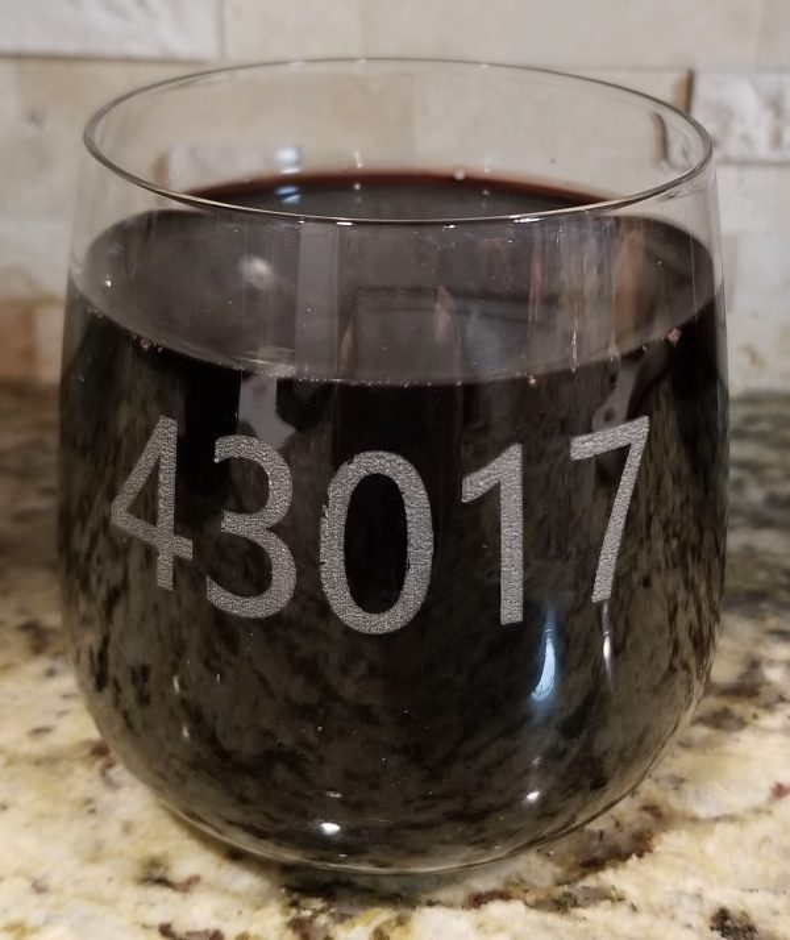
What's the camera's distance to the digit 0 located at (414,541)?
Maybe 0.242 m.

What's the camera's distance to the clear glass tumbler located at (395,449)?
Maybe 0.238 m.

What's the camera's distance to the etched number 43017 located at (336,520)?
Maybe 0.242 m.

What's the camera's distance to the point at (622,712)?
Maybe 0.266 m.

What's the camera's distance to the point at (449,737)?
Maybe 0.254 m.

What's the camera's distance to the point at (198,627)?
Maybe 0.256 m.

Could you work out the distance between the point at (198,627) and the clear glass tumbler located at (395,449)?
Approximately 0.040 m.

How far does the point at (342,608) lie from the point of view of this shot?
Its depth is about 0.246 m.

